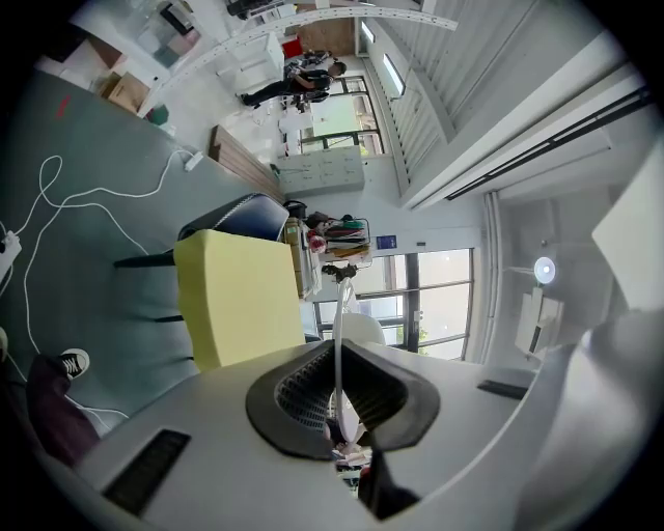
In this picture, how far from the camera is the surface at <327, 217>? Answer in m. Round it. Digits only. 3.0
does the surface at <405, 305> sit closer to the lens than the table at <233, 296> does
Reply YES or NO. NO
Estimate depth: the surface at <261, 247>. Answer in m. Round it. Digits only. 0.6
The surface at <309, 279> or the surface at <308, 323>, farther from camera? surface at <308, 323>
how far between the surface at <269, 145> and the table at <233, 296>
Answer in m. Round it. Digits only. 3.4
